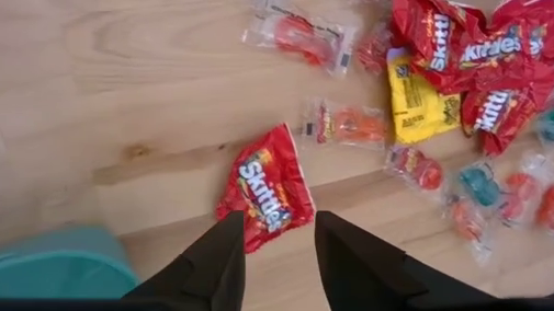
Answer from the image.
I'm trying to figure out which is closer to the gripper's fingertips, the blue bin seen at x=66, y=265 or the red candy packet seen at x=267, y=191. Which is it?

The red candy packet.

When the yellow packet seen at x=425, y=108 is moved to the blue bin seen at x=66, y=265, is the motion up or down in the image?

Down.

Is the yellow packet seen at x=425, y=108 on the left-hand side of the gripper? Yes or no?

No.

